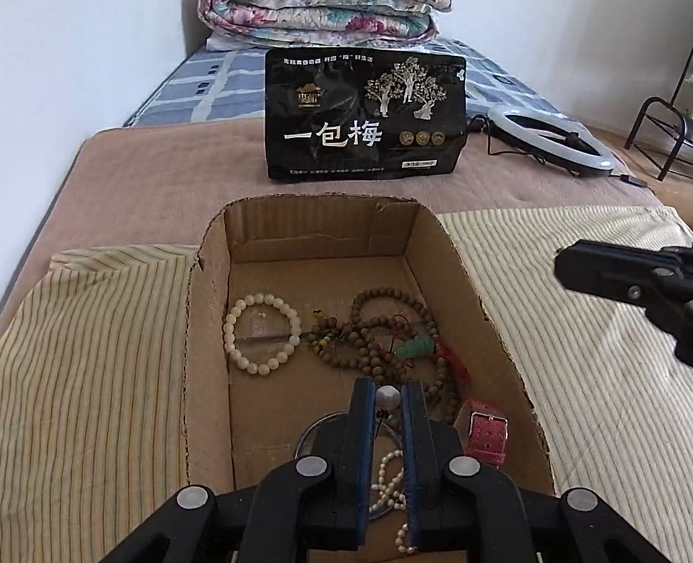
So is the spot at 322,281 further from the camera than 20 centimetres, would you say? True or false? True.
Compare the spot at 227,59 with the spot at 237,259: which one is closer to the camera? The spot at 237,259.
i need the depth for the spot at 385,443 ~22.3 centimetres.
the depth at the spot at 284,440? ~21.9 centimetres.
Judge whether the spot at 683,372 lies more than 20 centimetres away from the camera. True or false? True.
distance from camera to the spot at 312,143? ~40.0 centimetres.
